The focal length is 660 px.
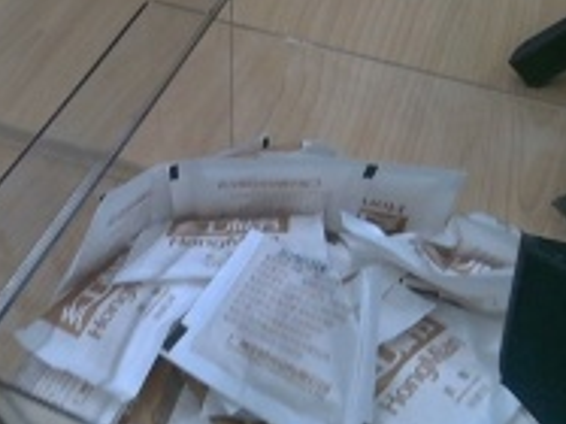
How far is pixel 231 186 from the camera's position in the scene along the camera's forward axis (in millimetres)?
228

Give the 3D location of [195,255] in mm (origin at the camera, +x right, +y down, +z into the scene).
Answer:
(-29, 14, 214)

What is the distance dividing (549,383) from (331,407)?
0.08 m

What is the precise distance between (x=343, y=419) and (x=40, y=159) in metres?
0.11

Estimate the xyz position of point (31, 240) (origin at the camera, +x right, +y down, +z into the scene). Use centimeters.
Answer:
(-6.8, 0.8, 16.9)

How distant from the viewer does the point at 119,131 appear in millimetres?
176

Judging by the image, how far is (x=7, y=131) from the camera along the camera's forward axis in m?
0.33

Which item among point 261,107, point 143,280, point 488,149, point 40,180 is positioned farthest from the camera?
point 261,107

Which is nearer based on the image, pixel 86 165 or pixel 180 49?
pixel 86 165

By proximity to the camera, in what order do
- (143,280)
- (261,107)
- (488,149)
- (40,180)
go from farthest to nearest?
(261,107) → (488,149) → (143,280) → (40,180)

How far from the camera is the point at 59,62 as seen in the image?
10.85 inches

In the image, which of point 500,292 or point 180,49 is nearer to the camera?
point 500,292

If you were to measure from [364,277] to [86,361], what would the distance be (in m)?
0.09

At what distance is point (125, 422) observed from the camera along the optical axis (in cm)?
18.8

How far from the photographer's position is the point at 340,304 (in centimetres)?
17.7

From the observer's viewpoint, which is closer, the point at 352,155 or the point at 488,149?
the point at 488,149

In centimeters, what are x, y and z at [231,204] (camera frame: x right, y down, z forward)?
(-1.9, -0.3, 23.5)

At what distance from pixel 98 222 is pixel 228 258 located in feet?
0.14

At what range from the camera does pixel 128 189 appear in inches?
8.27

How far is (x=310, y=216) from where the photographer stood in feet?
0.77

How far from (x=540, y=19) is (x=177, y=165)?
0.903ft

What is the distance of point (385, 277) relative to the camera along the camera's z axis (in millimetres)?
213

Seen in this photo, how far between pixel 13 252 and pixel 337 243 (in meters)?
0.11
